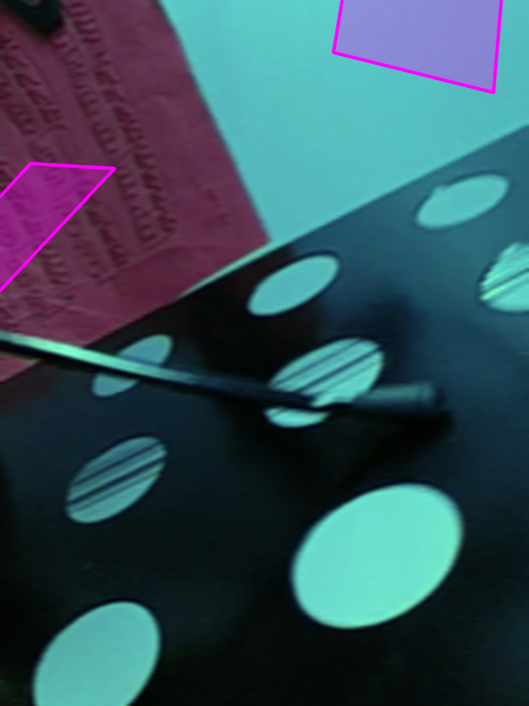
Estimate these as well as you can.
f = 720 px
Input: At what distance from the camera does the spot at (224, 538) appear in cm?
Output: Roughly 10.3 cm.
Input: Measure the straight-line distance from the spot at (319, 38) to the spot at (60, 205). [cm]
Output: It comes to 41.2 cm.
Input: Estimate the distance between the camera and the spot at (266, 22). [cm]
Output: It's roughly 63.9 cm from the lens.
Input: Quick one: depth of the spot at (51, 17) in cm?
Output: 33.3 cm or so.
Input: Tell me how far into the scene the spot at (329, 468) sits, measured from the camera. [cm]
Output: The depth is 10.3 cm.
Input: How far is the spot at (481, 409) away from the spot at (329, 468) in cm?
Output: Roughly 2.3 cm in a straight line.
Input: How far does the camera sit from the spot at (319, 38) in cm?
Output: The spot at (319, 38) sits about 65.0 cm away.
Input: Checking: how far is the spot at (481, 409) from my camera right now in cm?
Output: The camera is 9.6 cm from the spot at (481, 409).
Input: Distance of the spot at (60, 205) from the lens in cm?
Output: Close to 34.7 cm.
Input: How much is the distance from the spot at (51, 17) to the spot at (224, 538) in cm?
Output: I'd say 32.3 cm.
